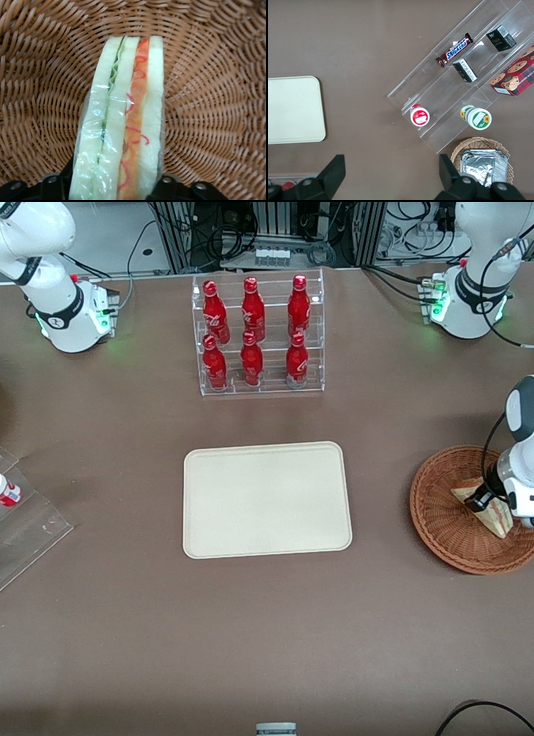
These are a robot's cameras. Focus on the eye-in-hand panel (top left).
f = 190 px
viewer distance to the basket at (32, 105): 19 centimeters.
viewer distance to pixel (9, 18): 13 centimeters.
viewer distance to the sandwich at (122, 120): 11 centimeters.
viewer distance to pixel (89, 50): 18 centimeters.
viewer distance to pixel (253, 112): 18 centimeters.
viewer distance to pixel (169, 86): 18 centimeters.
